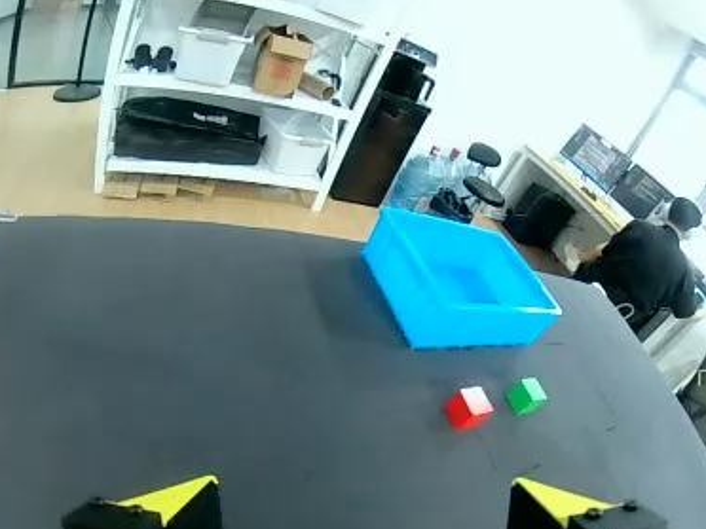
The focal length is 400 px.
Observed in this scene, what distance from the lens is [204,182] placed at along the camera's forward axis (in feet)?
5.842

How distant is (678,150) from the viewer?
2.356 m

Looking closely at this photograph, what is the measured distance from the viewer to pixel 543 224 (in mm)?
2913

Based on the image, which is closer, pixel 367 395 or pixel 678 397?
pixel 367 395

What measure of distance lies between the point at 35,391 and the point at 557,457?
498 millimetres

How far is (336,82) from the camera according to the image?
1.890m

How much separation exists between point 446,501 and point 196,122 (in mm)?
1799

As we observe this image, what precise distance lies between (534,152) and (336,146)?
5.126 ft

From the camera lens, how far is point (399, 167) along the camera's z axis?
2.236 m

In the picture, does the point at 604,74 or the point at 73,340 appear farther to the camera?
the point at 604,74

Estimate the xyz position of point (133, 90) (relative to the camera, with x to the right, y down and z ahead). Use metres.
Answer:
(-1.054, -0.906, 1.619)

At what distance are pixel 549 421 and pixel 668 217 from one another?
2.099 meters

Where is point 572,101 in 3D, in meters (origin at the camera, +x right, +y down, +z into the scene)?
(1.592, -1.299, 2.498)

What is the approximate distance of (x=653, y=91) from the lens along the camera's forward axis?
2.533 metres

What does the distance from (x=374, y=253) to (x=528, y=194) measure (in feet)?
9.225

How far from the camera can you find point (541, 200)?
2.767 meters

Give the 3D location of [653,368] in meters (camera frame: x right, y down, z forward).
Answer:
(0.686, 0.203, 0.698)

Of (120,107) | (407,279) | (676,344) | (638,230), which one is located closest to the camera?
(407,279)

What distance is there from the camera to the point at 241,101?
6.238 feet

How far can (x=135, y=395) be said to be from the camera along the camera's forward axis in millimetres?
243

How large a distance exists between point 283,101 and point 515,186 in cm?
202.8

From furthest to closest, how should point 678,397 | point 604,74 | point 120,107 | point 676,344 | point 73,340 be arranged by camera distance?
point 604,74
point 676,344
point 120,107
point 678,397
point 73,340

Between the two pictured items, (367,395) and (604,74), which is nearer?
(367,395)
